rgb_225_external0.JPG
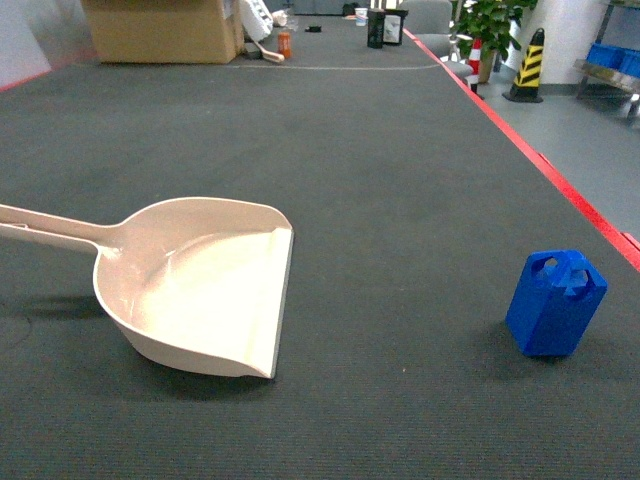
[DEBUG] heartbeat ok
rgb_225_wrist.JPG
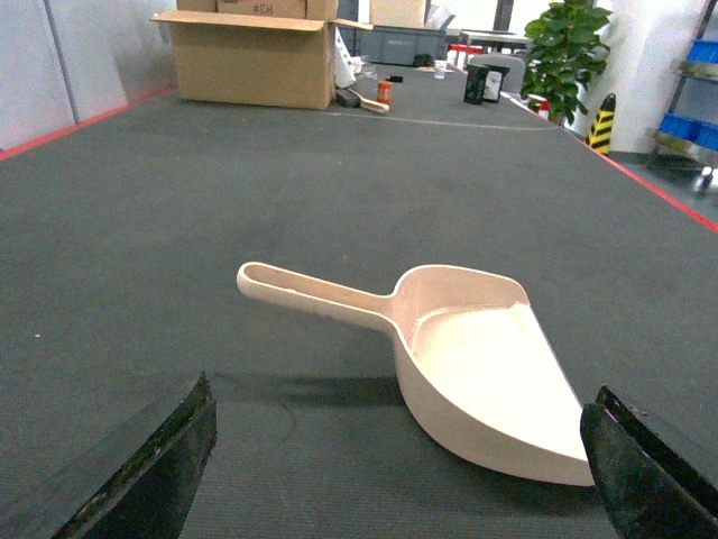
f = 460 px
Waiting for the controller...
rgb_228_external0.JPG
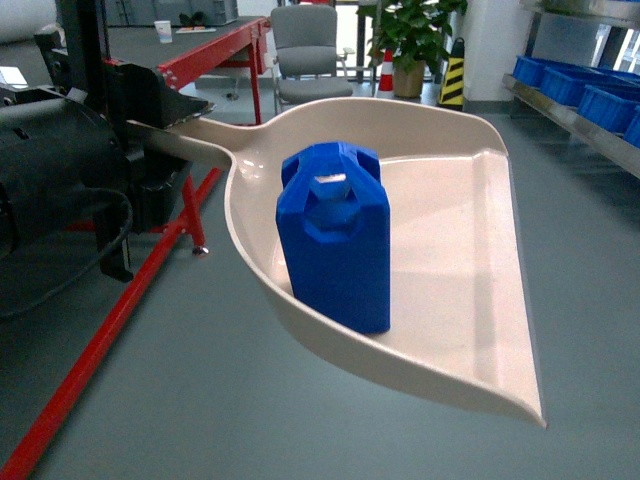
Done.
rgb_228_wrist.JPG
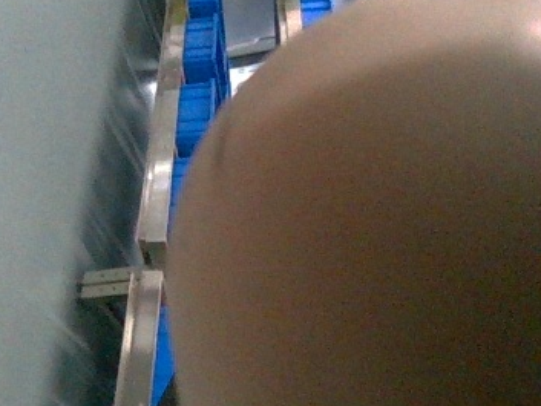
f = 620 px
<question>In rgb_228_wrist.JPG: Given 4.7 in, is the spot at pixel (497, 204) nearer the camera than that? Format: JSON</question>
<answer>{"value": true}</answer>
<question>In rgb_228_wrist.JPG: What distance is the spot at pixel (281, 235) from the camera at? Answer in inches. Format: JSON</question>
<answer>{"value_in": 3}</answer>
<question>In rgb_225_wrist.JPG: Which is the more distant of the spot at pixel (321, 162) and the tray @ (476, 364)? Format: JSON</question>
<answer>{"value": "spot at pixel (321, 162)"}</answer>
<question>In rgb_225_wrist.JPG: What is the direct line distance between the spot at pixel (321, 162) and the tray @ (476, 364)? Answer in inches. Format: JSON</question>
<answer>{"value_in": 28}</answer>
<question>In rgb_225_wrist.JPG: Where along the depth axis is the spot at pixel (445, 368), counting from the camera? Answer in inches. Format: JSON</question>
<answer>{"value_in": 16}</answer>
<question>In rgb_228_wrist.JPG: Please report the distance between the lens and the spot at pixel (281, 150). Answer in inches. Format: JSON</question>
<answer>{"value_in": 3}</answer>
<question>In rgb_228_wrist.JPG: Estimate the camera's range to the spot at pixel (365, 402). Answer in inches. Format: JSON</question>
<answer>{"value_in": 3}</answer>
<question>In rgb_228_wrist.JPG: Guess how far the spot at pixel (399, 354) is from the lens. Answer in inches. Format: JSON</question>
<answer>{"value_in": 3}</answer>
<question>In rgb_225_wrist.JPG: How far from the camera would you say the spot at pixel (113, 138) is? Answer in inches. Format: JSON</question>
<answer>{"value_in": 45}</answer>
